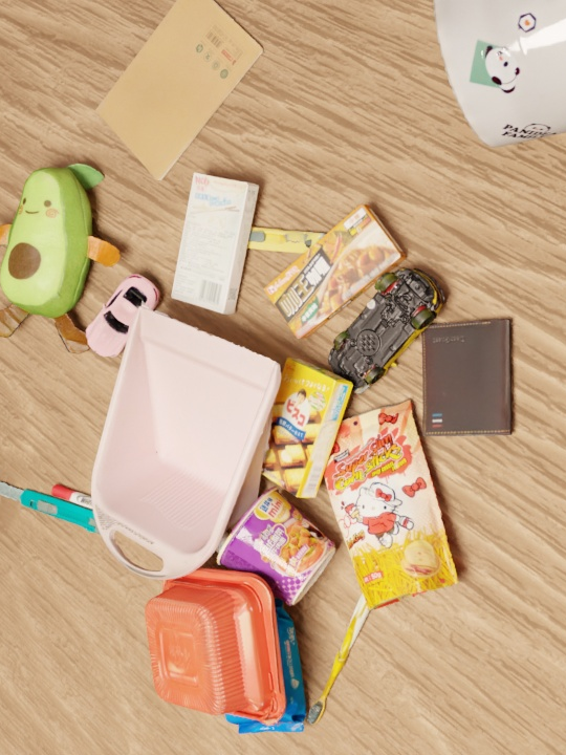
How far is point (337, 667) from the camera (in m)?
1.073
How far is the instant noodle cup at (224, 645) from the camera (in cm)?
105.9
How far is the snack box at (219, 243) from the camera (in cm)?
115.7
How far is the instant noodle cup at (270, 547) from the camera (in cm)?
107.7
